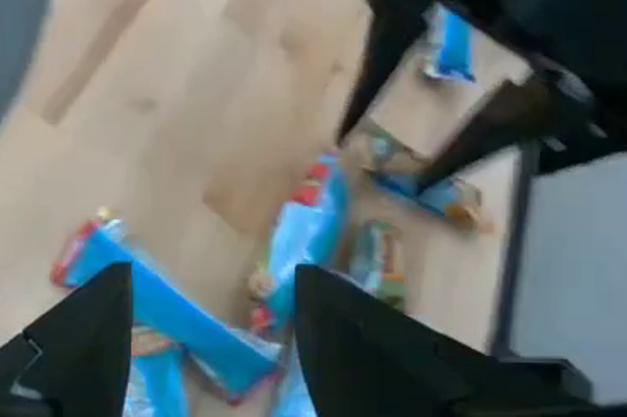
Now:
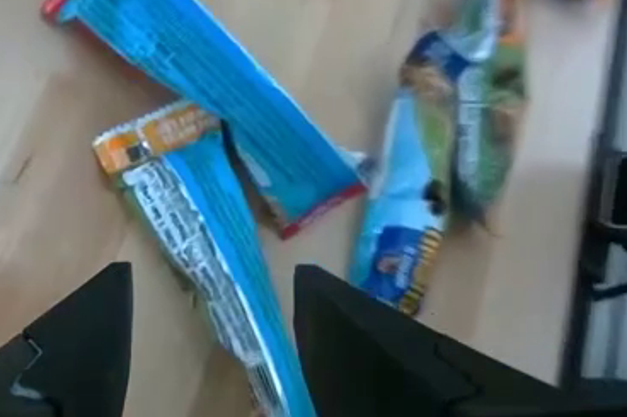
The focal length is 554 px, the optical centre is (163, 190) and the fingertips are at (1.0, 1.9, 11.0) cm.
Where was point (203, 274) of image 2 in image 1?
out of view
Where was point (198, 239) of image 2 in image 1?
out of view
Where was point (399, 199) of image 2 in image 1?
[296, 399]
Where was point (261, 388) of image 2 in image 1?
out of view
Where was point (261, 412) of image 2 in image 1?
out of view
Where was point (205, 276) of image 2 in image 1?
out of view
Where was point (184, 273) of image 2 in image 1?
out of view
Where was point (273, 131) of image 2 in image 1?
[212, 345]
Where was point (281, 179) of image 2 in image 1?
[222, 373]
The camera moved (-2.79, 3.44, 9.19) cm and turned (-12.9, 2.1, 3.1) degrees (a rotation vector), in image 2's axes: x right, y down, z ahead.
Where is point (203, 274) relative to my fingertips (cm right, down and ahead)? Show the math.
In image 1: out of view, so can't triangulate
Depth by eye ≈ 16.8 cm
Right of the camera = (x − centre x) × depth / focal length = (203 − 163) × 16.8 / 554 = 1.2 cm
Down from the camera = (y − centre y) × depth / focal length = (274 − 190) × 16.8 / 554 = 2.5 cm
Offset = (right, down, depth) − fingertips = (1.2, 2.5, 16.8) − (1.0, 1.9, 11.0) = (0.2, 0.6, 5.8) cm
Would the fingertips close on that exact spot? no
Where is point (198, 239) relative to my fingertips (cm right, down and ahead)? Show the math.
In image 1: out of view, so can't triangulate
Depth by eye ≈ 16.9 cm
Right of the camera = (x − centre x) × depth / focal length = (198 − 163) × 16.9 / 554 = 1.1 cm
Down from the camera = (y − centre y) × depth / focal length = (239 − 190) × 16.9 / 554 = 1.5 cm
Offset = (right, down, depth) − fingertips = (1.1, 1.5, 16.9) − (1.0, 1.9, 11.0) = (0.1, -0.4, 5.9) cm
Would the fingertips close on that exact spot? no
